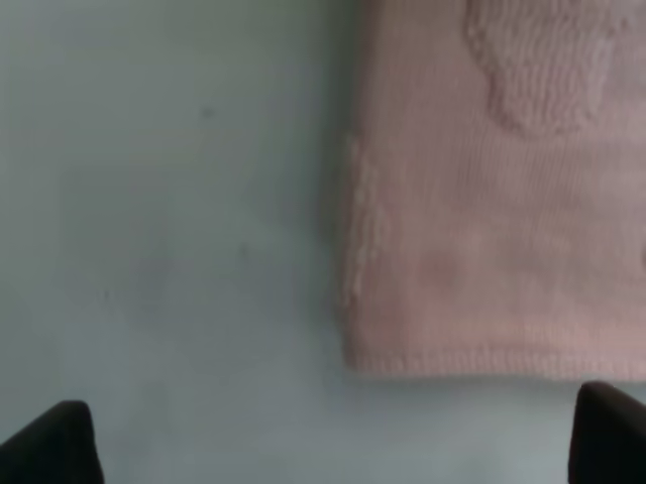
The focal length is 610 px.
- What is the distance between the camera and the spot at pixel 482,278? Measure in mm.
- Roughly 138 millimeters.
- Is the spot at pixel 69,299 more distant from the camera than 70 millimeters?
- yes
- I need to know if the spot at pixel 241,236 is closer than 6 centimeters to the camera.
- no
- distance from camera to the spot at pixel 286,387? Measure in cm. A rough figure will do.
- The depth is 16 centimeters.
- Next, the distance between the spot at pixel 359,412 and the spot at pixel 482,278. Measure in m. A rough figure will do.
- Somewhere around 0.05 meters.
